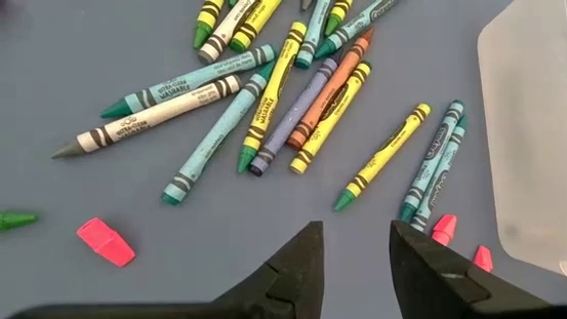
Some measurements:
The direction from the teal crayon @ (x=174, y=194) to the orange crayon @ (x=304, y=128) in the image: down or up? Up
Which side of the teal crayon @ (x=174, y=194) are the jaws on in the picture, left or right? Right
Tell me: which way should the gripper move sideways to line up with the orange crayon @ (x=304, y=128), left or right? Left
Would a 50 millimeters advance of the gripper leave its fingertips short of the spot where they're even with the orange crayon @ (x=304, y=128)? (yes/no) Yes
